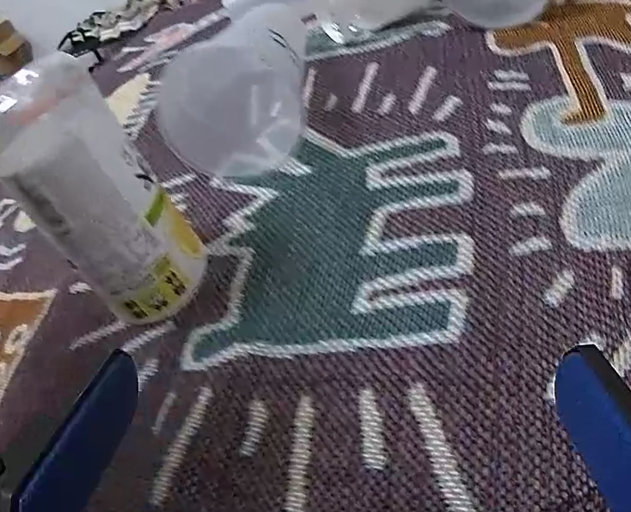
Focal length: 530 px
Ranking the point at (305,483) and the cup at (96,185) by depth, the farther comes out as the cup at (96,185).
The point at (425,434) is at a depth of 17.2 centimetres.
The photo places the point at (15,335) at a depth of 29.0 centimetres.
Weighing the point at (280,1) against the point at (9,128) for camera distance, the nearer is the point at (9,128).
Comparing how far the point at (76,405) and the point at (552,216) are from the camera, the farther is the point at (552,216).
